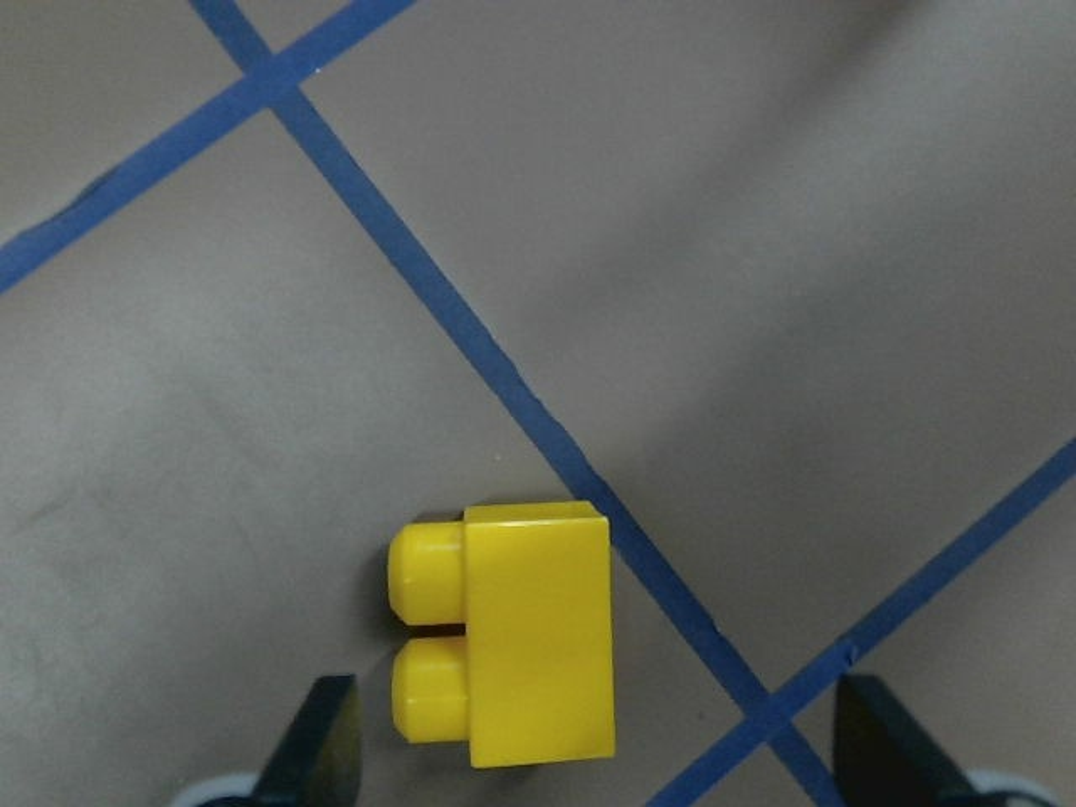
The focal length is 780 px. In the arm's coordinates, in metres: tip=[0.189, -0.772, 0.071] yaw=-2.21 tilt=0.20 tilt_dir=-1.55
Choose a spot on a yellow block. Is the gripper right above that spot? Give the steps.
Yellow block: at (516, 572)
Going straight down, the gripper lands at: (567, 632)
Offset right in the image ≈ -0.013 m
Offset up in the image ≈ 0.016 m
Image right, in the arm's axes = (cos(yaw), sin(yaw)) = (cos(-2.21), sin(-2.21)) = (-0.597, -0.803)
Image up, in the arm's axes = (-sin(yaw), cos(yaw)) = (0.803, -0.597)
Move = offset right × image right + offset up × image up = -0.013 × (-0.597, -0.803) + 0.016 × (0.803, -0.597) = (0.021, 0.001) m
Goal = tip + move = (0.189, -0.772) + (0.021, 0.001) = (0.210, -0.771) m
Distance to move = √(0.021² + 0.001²) = 0.021 m
Lined up (within 0.02 m)? 0.021 ≥ 0.02, so no
